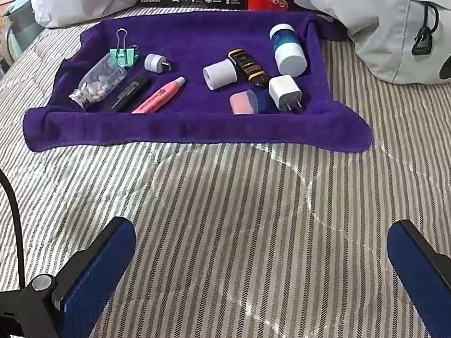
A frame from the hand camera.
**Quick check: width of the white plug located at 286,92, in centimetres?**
3

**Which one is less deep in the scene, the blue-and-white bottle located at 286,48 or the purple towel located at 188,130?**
purple towel

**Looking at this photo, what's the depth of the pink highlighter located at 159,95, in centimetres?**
32

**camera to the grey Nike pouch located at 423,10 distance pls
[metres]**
0.28

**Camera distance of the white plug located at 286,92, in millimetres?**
310

